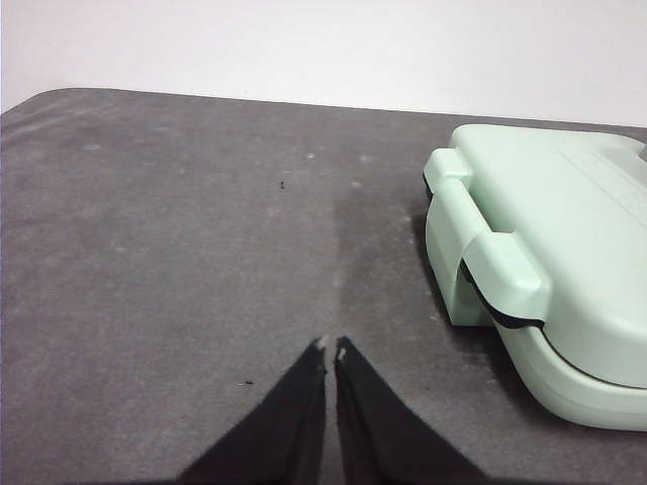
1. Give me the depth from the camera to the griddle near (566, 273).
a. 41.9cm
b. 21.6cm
b.
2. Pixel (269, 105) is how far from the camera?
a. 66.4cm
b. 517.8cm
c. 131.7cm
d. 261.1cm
a.
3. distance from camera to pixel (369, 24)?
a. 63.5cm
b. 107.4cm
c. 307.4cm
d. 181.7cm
a.
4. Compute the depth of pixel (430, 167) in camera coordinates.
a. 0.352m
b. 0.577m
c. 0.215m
a.
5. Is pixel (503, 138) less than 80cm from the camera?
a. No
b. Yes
b.
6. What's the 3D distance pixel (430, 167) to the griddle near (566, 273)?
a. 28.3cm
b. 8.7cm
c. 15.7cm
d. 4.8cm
c.
